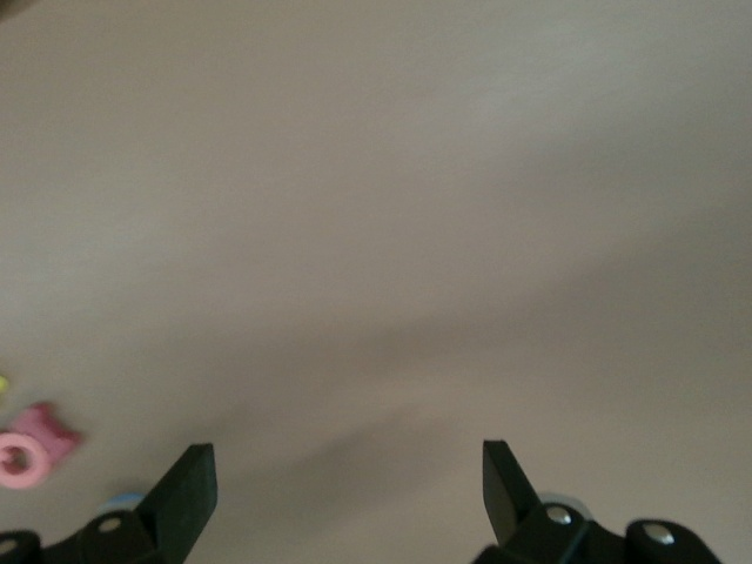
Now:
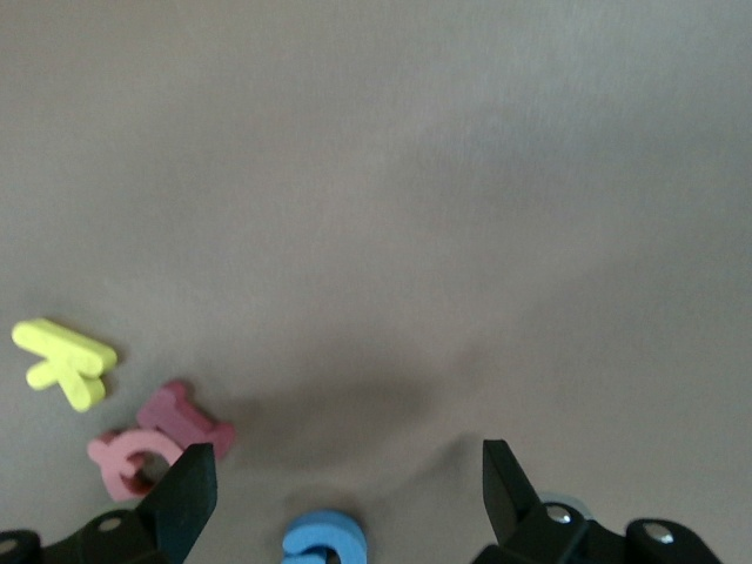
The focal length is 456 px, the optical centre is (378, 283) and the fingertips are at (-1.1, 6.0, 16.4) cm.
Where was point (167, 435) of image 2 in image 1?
[35, 438]
